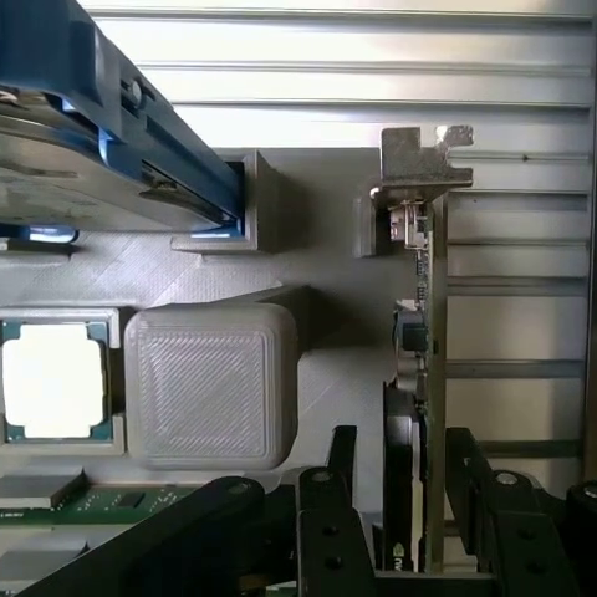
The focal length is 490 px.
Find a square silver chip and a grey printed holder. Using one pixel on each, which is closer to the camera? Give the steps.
Square silver chip: at (52, 378), depth ≈ 20.8 cm
Grey printed holder: at (210, 386), depth ≈ 8.3 cm
Compare the depths: 8.3 < 20.8
Answer: grey printed holder
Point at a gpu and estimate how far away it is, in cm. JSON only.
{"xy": [412, 335], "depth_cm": 15.0}
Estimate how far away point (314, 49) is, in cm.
22.4
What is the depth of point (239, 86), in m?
0.22
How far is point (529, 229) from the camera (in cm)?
22.9
